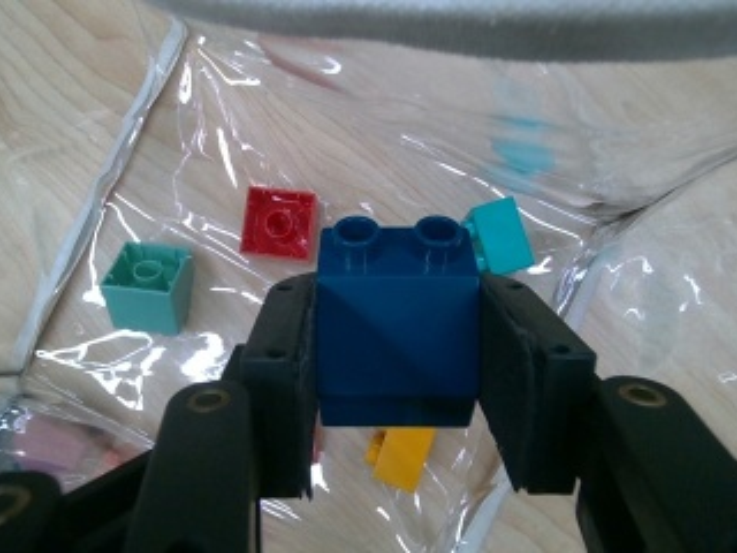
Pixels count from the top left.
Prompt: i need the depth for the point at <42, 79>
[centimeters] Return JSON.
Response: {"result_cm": 25.3}

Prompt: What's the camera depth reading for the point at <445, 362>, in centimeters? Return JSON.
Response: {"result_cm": 9.9}

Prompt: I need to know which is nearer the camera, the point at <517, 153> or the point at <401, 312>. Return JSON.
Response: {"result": "point at <401, 312>"}

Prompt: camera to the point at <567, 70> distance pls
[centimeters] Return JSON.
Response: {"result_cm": 25.2}

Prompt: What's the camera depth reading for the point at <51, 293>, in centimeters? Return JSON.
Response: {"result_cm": 24.3}

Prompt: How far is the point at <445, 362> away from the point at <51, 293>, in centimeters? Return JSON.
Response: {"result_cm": 22.5}

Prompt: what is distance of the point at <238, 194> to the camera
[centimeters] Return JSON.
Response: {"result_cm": 24.9}

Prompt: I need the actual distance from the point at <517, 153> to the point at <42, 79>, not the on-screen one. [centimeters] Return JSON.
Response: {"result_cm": 24.6}

